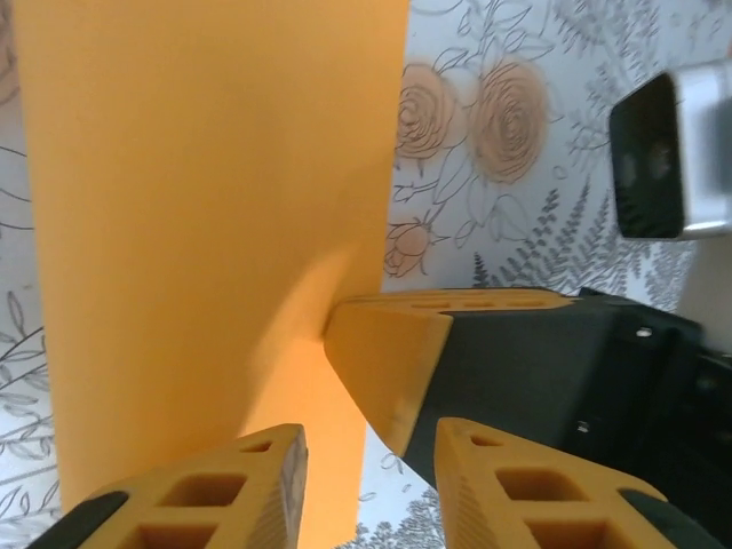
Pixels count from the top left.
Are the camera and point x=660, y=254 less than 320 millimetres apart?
Yep

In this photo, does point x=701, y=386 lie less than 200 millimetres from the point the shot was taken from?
Yep

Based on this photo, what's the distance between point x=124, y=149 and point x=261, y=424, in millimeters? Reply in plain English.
Going straight from point x=124, y=149 to point x=261, y=424 covers 80 millimetres.

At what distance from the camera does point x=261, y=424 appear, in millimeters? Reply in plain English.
In camera coordinates, point x=261, y=424 has a depth of 127 millimetres.

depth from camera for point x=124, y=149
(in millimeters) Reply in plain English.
The camera depth at point x=124, y=149 is 88 millimetres.

